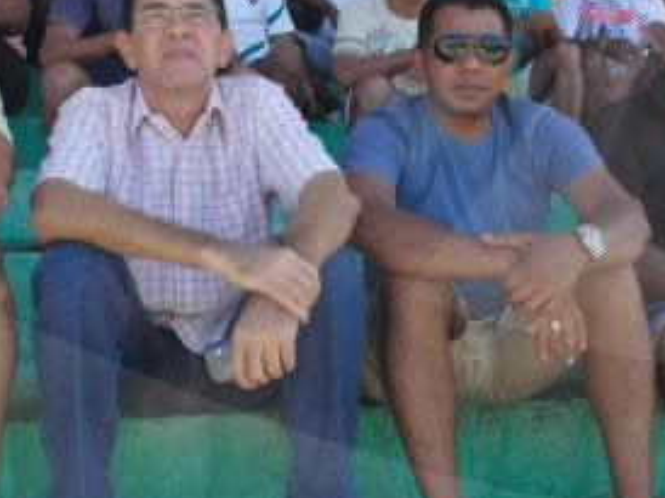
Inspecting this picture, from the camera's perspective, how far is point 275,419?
2705 millimetres

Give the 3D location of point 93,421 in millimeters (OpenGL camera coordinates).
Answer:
(-395, -285, -2226)

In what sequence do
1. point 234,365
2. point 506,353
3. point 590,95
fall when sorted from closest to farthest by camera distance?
point 234,365 → point 506,353 → point 590,95

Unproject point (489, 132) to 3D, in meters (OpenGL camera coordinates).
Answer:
(0.33, 0.24, -2.84)

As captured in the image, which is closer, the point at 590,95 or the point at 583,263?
the point at 583,263

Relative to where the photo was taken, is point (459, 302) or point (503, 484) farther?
point (503, 484)

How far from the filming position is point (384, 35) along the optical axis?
16.8 feet

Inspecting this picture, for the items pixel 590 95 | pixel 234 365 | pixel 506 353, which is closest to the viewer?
pixel 234 365

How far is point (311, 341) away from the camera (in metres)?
2.32

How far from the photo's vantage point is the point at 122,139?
2.57m

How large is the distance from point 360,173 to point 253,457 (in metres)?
0.63

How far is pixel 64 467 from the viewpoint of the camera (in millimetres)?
2247

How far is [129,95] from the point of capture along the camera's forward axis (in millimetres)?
2615

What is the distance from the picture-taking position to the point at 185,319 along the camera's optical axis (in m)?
2.53

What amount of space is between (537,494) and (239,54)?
2447mm

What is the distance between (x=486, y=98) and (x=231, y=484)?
954 millimetres

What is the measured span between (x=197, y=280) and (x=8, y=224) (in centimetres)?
156

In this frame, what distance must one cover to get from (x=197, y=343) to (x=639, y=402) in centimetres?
82

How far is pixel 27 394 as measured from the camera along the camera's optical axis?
2781 mm

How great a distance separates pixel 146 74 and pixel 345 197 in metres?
0.48

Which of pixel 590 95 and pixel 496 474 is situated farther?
pixel 590 95

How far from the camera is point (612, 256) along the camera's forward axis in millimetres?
2483

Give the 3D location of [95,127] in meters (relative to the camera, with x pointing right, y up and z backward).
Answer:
(-0.45, 0.23, -2.52)
